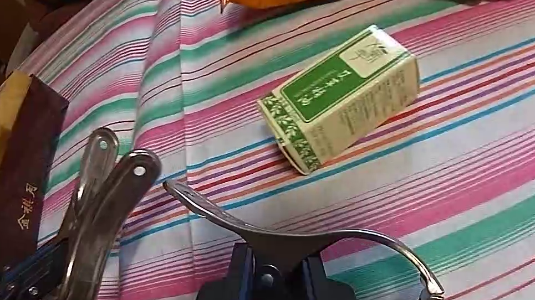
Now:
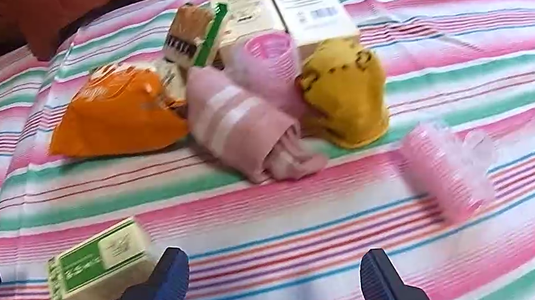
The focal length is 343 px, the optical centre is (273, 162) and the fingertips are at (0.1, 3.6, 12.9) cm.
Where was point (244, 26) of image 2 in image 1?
out of view
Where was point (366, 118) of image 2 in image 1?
out of view
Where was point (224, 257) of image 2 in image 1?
[475, 68]
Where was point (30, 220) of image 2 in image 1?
[197, 95]
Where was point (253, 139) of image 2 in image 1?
out of view
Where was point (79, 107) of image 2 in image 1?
out of view
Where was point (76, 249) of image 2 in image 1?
[304, 73]
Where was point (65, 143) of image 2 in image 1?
out of view
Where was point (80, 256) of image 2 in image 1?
[315, 77]
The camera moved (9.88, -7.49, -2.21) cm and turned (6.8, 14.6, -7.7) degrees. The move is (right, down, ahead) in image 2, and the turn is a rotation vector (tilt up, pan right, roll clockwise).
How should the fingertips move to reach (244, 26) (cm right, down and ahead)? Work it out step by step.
Same point in image 1: out of view, so can't triangulate
Depth ≈ 24.4 cm
Right of the camera ≈ -2.2 cm
Down from the camera ≈ -10.3 cm
From the fingertips = (right, down, depth) - fingertips = (-2.2, -10.3, 24.4) - (0.1, 3.6, 12.9) = (-2.3, -13.9, 11.5) cm
Is that point where the fingertips would close? no
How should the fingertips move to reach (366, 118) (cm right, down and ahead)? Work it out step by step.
Same point in image 1: out of view, so can't triangulate
Depth ≈ 20.5 cm
Right of the camera ≈ 5.8 cm
Down from the camera ≈ -2.7 cm
From the fingertips = (right, down, depth) - fingertips = (5.8, -2.7, 20.5) - (0.1, 3.6, 12.9) = (5.7, -6.3, 7.6) cm
Is that point where the fingertips would close? no
